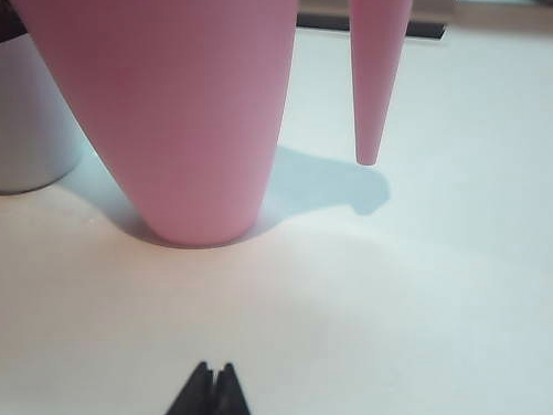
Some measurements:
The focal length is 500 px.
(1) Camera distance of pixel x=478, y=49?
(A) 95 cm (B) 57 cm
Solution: B
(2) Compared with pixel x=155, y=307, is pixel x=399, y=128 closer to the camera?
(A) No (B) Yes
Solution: A
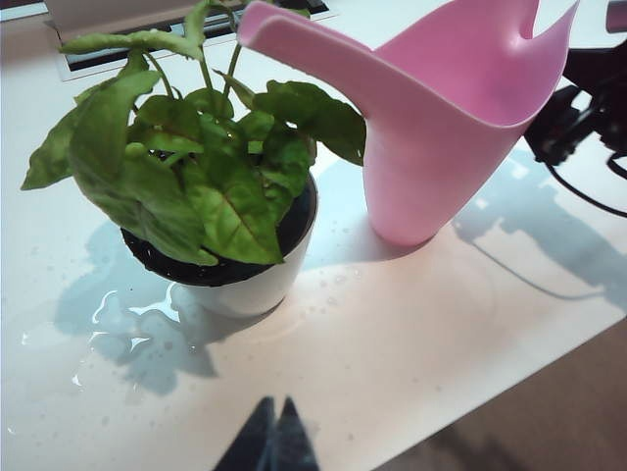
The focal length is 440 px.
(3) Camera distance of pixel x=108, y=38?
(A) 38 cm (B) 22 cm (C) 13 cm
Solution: B
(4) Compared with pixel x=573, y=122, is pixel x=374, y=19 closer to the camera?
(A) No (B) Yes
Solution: A
